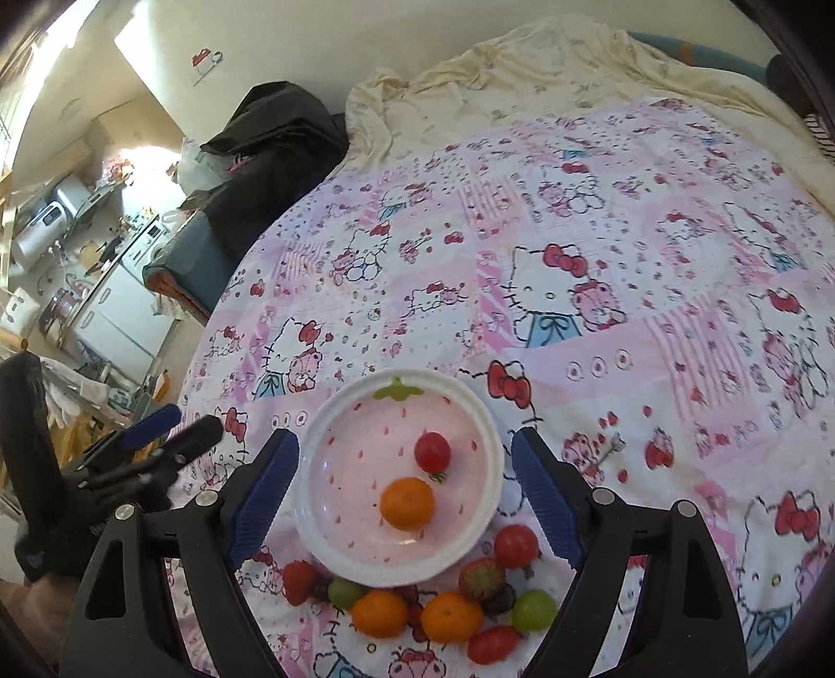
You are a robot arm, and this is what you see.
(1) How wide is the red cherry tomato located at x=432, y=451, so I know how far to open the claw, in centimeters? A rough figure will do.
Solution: It measures about 3 centimeters.
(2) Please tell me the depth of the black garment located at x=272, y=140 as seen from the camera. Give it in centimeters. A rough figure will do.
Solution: Depth: 88 centimeters.
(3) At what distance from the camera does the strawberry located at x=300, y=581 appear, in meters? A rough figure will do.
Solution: Roughly 0.21 meters from the viewpoint.
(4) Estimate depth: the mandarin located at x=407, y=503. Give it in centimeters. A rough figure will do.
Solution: Maybe 22 centimeters.
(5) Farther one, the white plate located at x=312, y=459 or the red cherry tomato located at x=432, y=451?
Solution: The white plate, by depth.
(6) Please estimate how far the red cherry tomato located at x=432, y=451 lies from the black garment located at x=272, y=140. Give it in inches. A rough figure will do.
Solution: Around 44 inches, point to point.
